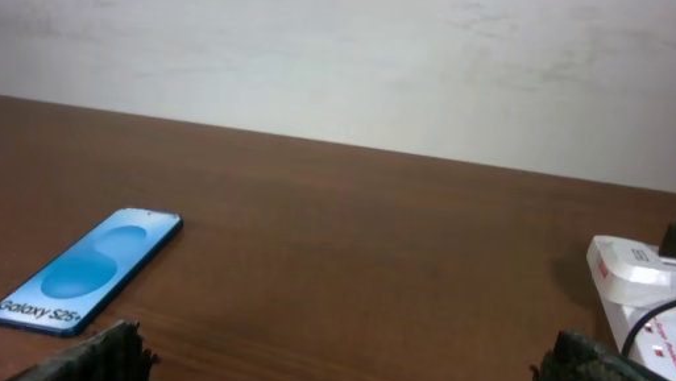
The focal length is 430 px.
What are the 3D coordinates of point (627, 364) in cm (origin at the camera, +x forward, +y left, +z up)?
(7.2, -5.0, -3.0)

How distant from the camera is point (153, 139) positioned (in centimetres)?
63.7

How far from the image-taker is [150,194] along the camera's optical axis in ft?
1.614

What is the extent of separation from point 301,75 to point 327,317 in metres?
0.390

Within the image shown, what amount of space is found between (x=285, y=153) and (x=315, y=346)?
345 mm

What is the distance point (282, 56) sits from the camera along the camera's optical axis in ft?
2.008

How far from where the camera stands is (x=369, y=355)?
304 mm

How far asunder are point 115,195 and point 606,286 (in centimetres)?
49.6

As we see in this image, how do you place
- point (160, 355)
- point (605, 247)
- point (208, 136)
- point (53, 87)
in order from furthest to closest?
point (53, 87)
point (208, 136)
point (605, 247)
point (160, 355)

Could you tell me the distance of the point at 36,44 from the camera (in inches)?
28.10

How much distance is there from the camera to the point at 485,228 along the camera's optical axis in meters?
0.455

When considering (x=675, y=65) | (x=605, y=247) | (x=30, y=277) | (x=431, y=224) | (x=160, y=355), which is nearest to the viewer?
(x=160, y=355)

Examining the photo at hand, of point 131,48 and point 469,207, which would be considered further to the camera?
point 131,48

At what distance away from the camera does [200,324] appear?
12.79 inches

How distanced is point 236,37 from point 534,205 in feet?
1.520

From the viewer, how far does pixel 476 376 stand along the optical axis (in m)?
0.291

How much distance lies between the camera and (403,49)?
1.849 ft

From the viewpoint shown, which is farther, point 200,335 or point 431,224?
point 431,224

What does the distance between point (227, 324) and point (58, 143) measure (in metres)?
0.452

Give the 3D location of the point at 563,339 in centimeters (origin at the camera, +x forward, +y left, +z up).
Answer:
(8.9, -4.8, -3.2)

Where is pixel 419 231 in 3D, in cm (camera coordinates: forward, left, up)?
(44.6, -8.6, -4.3)

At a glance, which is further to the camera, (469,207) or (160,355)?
(469,207)

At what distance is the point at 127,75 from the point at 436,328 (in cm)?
63.0
